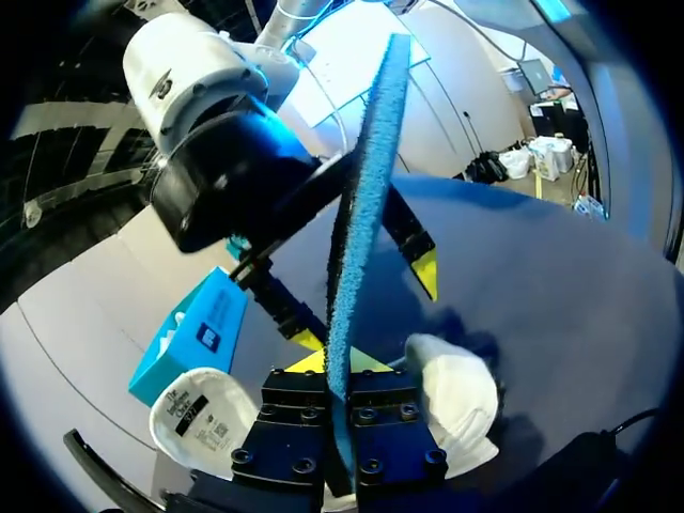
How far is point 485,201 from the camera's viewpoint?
1.083 ft

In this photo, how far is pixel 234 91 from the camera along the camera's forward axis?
104mm

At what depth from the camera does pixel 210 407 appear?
0.359 feet

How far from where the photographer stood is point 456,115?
1680mm

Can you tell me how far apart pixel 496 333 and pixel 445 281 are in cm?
10.6

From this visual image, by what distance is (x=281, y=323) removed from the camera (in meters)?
0.162

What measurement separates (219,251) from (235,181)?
2.875 metres

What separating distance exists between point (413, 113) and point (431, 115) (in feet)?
0.613

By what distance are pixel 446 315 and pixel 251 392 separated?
0.315 m

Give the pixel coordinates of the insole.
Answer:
(358, 214)

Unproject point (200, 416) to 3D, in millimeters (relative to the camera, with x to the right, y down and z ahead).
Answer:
(-92, 102, 101)

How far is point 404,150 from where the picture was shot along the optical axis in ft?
6.214

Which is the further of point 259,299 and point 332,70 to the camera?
point 332,70

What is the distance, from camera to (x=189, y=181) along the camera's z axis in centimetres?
6.1

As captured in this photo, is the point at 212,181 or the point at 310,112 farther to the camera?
the point at 310,112

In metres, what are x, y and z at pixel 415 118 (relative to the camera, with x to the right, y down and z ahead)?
(0.702, -1.345, 1.726)

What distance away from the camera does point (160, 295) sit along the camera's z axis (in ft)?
5.748

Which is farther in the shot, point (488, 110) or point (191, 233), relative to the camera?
point (488, 110)
